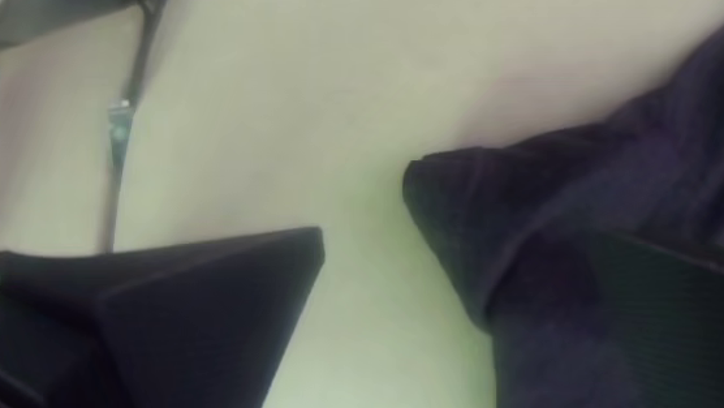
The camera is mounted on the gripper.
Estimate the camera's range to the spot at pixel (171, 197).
Roughly 9.3 inches.
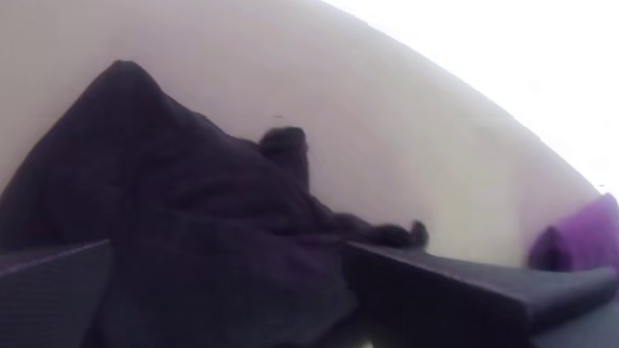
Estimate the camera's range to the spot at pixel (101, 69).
Roughly 11.4 inches.
